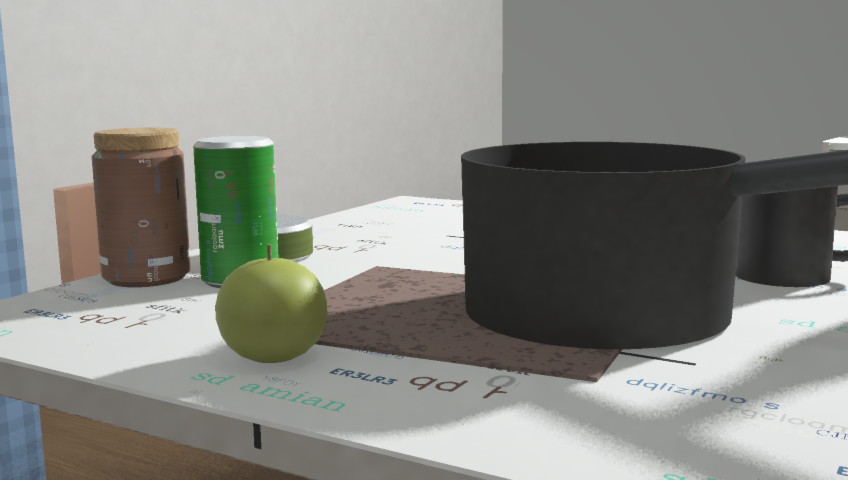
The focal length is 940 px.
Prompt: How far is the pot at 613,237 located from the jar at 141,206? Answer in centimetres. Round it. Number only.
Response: 40

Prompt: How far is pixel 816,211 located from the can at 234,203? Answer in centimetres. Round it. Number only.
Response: 47

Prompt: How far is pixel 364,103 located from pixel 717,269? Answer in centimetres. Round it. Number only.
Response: 448

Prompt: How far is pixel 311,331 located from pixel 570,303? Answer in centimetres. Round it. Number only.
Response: 17

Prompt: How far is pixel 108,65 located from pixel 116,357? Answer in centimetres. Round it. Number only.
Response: 348

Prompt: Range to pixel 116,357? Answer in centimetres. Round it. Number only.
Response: 61

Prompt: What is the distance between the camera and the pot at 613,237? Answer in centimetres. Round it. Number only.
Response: 59

